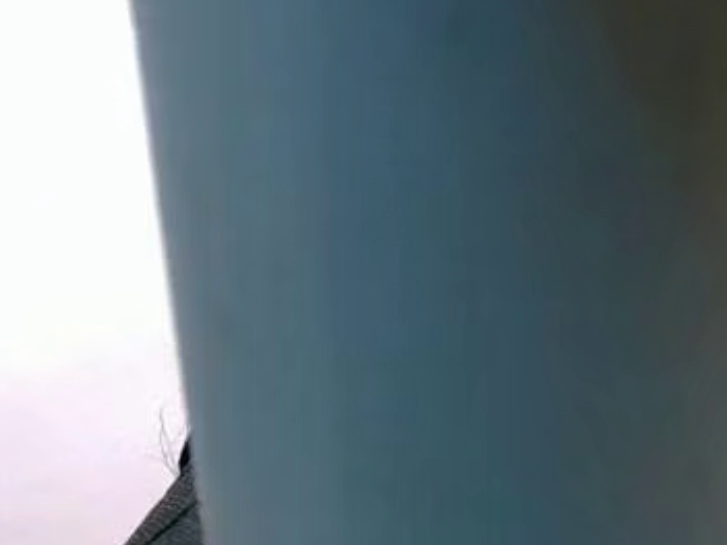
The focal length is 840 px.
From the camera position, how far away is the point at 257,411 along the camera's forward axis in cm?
5.6

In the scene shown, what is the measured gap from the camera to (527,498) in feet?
0.169

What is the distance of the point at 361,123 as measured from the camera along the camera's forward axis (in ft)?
0.156

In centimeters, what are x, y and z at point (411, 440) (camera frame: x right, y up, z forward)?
(0.3, -1.0, 5.2)

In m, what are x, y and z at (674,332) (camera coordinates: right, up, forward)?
(0.018, -0.004, 0.049)

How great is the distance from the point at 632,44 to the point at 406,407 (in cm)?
2.4

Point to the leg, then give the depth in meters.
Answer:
(543, 272), 0.048 meters

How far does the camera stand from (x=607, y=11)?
0.044m

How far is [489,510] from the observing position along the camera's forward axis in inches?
2.06

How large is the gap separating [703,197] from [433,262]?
15 millimetres

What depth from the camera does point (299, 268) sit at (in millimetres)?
51

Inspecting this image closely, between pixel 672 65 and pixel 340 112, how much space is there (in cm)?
1.8

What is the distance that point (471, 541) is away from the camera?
5.3cm

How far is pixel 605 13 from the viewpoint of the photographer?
0.145 ft
